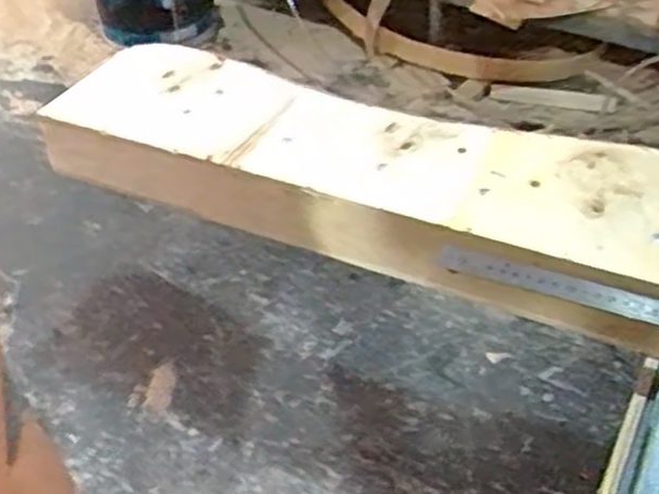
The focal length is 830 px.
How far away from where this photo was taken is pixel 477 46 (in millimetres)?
1508

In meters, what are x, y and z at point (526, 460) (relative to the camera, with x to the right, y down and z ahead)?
(0.225, 0.244, 0.955)

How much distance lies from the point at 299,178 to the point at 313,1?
107.4 centimetres

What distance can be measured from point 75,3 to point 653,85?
122.7 centimetres

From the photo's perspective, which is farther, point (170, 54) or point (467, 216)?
point (170, 54)

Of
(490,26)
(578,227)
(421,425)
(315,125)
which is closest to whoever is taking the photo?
(578,227)

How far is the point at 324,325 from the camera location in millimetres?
1127

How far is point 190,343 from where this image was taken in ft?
3.68

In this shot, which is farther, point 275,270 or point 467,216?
point 275,270

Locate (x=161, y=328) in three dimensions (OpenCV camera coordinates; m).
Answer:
(-0.229, 0.111, 1.137)

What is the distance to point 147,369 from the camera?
3.543 feet

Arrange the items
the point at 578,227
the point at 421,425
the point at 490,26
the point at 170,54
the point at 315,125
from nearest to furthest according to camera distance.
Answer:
1. the point at 578,227
2. the point at 315,125
3. the point at 170,54
4. the point at 421,425
5. the point at 490,26

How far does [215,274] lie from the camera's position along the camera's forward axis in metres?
1.22

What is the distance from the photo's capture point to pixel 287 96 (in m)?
0.80

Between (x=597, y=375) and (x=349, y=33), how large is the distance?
0.90 m

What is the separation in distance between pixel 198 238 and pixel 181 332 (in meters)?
0.19

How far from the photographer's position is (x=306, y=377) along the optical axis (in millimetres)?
1061

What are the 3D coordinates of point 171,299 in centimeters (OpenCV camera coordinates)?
(-22.6, 7.4, 118.9)

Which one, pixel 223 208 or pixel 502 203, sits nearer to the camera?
pixel 502 203

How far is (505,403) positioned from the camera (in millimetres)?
1019

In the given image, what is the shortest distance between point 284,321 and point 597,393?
412 millimetres

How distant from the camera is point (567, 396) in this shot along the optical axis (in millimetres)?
1009
